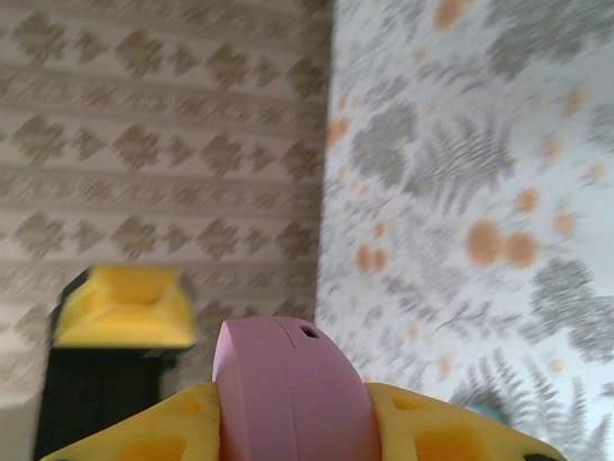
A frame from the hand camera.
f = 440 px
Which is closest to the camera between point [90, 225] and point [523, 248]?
point [523, 248]
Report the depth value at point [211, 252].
approx. 29.3 inches
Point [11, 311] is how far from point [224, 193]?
approx. 14.6 inches
